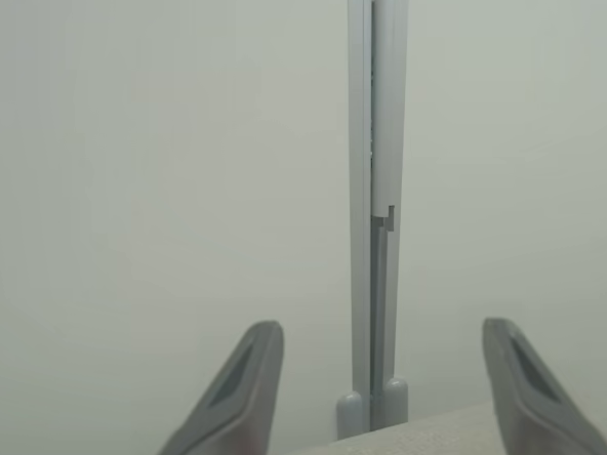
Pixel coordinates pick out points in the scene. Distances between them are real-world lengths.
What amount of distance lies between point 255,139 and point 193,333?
0.763 feet

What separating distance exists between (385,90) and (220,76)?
0.620ft

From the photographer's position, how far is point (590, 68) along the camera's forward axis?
681 millimetres

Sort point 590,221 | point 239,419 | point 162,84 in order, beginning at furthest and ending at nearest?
point 590,221, point 162,84, point 239,419

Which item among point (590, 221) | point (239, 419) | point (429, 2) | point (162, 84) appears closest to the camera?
point (239, 419)

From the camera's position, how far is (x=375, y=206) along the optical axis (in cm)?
65.5

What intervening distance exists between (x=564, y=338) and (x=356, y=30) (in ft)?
1.935

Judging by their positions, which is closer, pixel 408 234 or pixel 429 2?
pixel 429 2

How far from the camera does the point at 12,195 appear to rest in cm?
52.9

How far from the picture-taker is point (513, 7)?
634 millimetres

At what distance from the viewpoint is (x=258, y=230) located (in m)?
0.608

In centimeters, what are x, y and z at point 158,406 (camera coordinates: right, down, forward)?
(-17.0, 21.2, 60.9)

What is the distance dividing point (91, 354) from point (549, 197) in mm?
633

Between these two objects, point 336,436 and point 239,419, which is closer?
point 239,419

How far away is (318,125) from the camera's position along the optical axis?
60.4 cm

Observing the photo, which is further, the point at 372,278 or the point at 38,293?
the point at 372,278

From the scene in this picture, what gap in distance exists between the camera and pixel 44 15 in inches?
20.06

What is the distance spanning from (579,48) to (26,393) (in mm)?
798

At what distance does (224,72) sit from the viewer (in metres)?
0.564

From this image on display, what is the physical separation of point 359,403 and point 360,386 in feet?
0.077

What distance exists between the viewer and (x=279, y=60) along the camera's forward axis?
0.578 meters

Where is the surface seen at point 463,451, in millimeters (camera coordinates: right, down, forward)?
(122, 173, 358)

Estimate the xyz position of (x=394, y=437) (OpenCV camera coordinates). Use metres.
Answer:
(0.075, 0.176, 0.401)
